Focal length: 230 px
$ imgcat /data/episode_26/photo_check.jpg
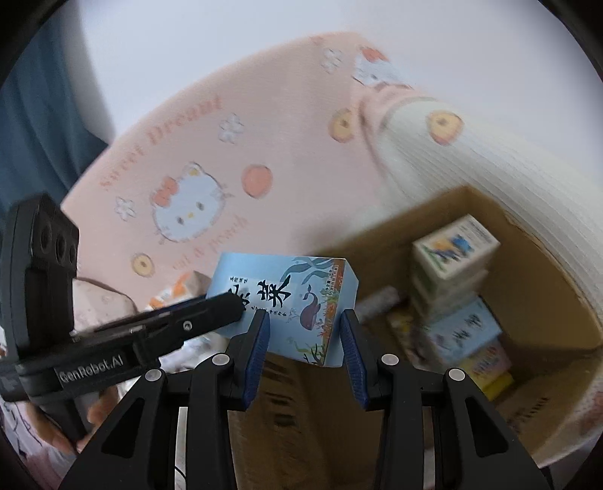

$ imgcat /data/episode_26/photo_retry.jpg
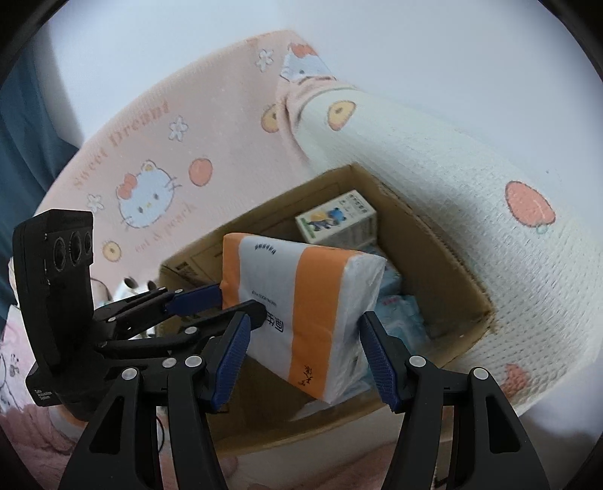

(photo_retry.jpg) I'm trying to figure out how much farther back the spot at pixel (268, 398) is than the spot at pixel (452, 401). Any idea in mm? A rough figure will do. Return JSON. {"value_mm": 214}
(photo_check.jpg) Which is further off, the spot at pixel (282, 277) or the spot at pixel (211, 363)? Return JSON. {"value": "spot at pixel (282, 277)"}
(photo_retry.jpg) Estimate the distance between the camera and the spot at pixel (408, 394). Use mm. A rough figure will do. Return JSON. {"value_mm": 62}
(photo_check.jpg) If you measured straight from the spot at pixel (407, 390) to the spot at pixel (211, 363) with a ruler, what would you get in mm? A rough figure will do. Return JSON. {"value_mm": 64}
